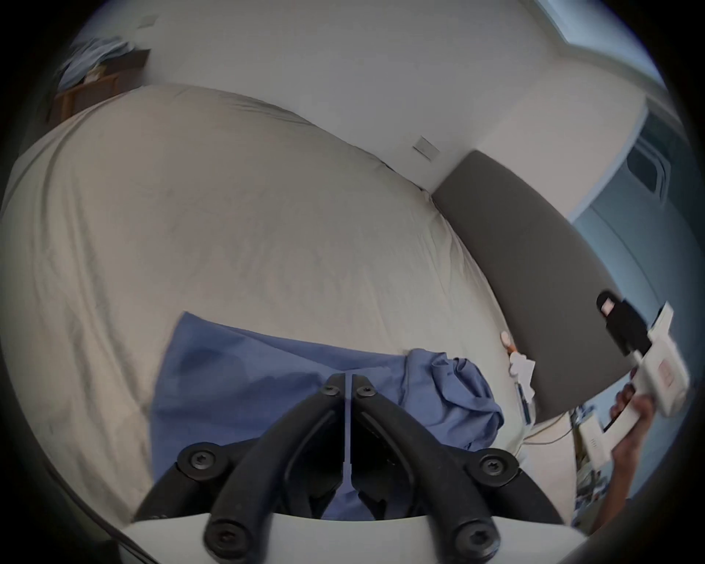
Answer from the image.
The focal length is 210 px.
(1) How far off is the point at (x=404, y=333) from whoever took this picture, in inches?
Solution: 13.1 in
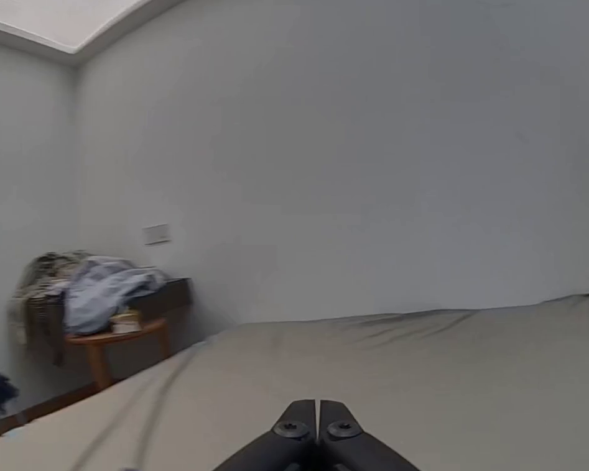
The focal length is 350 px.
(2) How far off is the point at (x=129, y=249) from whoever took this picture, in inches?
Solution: 76.5 in
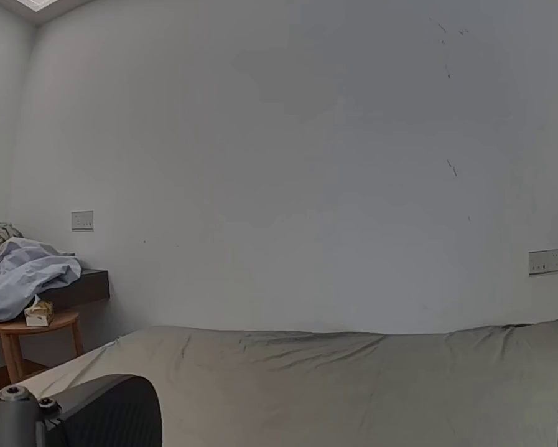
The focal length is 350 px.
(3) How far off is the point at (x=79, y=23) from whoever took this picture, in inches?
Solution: 72.5 in
